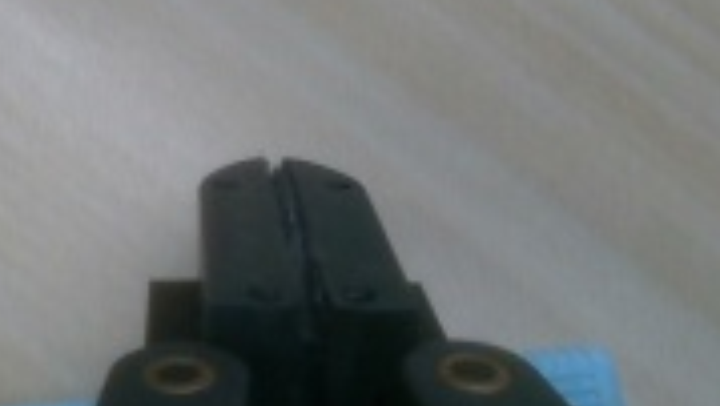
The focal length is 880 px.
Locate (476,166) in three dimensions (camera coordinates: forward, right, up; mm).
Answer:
(126, 15, 5)

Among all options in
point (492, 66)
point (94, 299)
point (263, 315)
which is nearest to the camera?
point (263, 315)

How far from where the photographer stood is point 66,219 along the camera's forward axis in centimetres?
11.3

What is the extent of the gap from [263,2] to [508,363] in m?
0.072

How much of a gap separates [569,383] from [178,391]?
62 mm

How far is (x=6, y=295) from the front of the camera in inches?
4.28

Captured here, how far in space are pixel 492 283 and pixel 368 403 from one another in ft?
0.154

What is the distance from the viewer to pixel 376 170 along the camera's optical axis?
4.86 inches

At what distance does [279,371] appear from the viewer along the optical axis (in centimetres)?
7.7

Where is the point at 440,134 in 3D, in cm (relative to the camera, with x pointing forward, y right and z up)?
(12.7, 1.1, 1.0)

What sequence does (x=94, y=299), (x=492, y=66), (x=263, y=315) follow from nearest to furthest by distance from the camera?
(x=263, y=315) < (x=94, y=299) < (x=492, y=66)

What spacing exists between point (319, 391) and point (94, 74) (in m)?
0.064

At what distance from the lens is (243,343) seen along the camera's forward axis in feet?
0.250

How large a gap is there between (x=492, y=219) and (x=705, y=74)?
1.57 inches

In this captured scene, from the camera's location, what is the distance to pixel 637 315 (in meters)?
0.124

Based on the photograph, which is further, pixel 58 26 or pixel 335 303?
pixel 58 26

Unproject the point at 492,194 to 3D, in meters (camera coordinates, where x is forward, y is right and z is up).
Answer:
(0.126, 0.017, 0.001)

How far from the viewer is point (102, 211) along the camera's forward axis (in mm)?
115

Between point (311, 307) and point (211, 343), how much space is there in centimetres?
1.0

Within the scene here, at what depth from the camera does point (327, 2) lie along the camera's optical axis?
0.426 feet

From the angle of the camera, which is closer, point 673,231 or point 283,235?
point 283,235

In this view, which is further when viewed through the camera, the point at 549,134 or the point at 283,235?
the point at 549,134

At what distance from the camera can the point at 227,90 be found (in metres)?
0.123
